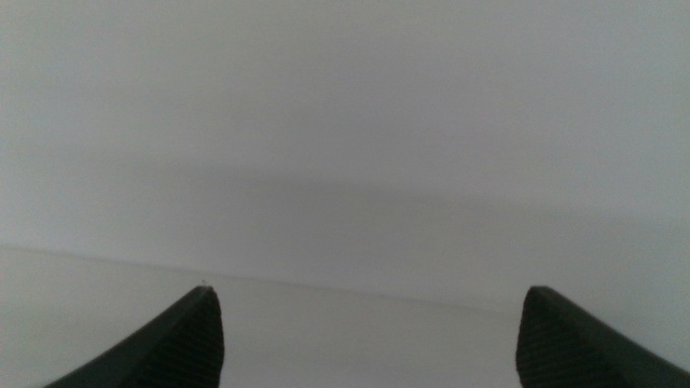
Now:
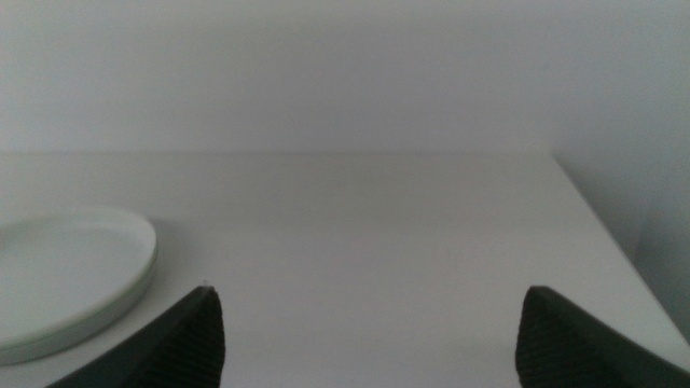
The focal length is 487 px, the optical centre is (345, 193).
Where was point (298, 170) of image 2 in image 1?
[291, 319]
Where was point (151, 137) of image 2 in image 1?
[157, 262]
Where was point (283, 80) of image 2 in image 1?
[286, 231]
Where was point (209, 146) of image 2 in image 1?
[211, 274]
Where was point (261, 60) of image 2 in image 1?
[268, 214]
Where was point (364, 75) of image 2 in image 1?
[363, 236]
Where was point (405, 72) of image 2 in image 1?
[401, 238]
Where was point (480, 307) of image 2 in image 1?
out of view
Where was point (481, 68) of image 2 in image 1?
[470, 244]
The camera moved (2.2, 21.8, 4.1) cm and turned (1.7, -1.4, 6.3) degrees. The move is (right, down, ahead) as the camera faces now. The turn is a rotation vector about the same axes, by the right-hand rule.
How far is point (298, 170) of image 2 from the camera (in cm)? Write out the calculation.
Match in image 1: (291, 319)
Lens distortion: small
Corrected for the turn = (291, 319) rotated by (-1.7, 1.4, -6.3) degrees = (318, 339)
Disparity in y = 339 - 170 = 169 px
Pixels from centre = 339 - 193 = 146 px
Depth = (focal length · move down - pixels from centre · move ahead) / disparity = (487 · 21.8 - 146 · 4.1) / 169 = (10616.6 - 598.6) / 169 = 10018 / 169 = 59.3 cm
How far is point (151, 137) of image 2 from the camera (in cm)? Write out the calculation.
Match in image 1: (157, 262)
Lens distortion: small
Corrected for the turn = (157, 262) rotated by (-1.7, 1.4, -6.3) degrees = (179, 296)
Disparity in y = 296 - 137 = 159 px
Pixels from centre = 296 - 193 = 103 px
Depth = (focal length · move down - pixels from centre · move ahead) / disparity = (487 · 21.8 - 103 · 4.1) / 159 = (10616.6 - 422.3) / 159 = 10194.3 / 159 = 64.1 cm
